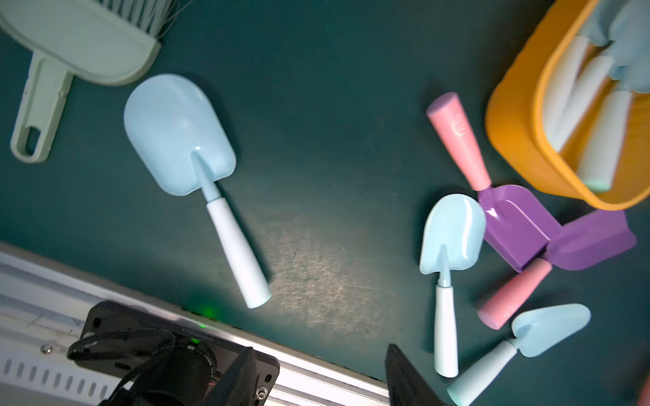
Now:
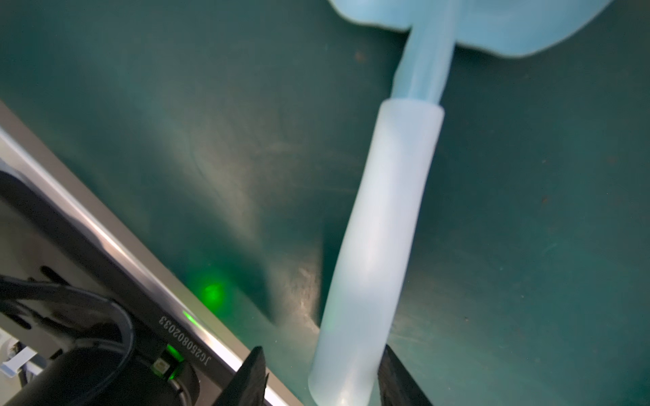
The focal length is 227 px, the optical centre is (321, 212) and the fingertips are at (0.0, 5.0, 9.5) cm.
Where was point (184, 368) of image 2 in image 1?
[200, 345]
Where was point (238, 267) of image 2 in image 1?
[213, 296]
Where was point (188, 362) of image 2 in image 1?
[202, 342]
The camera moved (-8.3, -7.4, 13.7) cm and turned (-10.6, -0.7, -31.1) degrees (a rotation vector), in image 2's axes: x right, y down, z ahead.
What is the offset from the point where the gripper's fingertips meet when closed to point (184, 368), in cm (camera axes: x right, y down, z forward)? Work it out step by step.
In image 1: (200, 345)
Lens distortion: small
With the camera's turn undone = (200, 345) rotated by (10.6, 0.7, 31.1) degrees = (173, 222)
Disparity in y = 222 − 368 = -146 px
Pixels from centre = 222 − 212 = 10 px
Depth = (focal length × move down − pixels from centre × move ahead) ÷ disparity = (227 × (-7.4) − 10 × 13.7) ÷ (-146) = (-1679.8 − 137) ÷ (-146) = -1816.8 ÷ (-146) = 12.4 cm
Right of the camera ≈ -7.5 cm
Down from the camera ≈ 7.9 cm
Offset = (right, down, depth) − fingertips = (-7.5, 7.9, 12.4) − (0.0, 5.0, 9.5) = (-7.5, 2.9, 2.9) cm
Between the fingers? no
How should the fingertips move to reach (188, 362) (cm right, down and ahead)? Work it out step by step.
In image 1: (202, 342)
Lens distortion: small
With the camera's turn undone = (202, 342) rotated by (10.6, 0.7, 31.1) degrees = (176, 220)
Disparity in y = 220 − 362 = -142 px
Pixels from centre = 220 − 212 = 8 px
Depth = (focal length × move down − pixels from centre × move ahead) ÷ disparity = (227 × (-7.4) − 8 × 13.7) ÷ (-142) = (-1679.8 − 109.6) ÷ (-142) = -1789.4 ÷ (-142) = 12.6 cm
Right of the camera ≈ -7.4 cm
Down from the camera ≈ 7.7 cm
Offset = (right, down, depth) − fingertips = (-7.4, 7.7, 12.6) − (0.0, 5.0, 9.5) = (-7.4, 2.7, 3.1) cm
Between the fingers? no
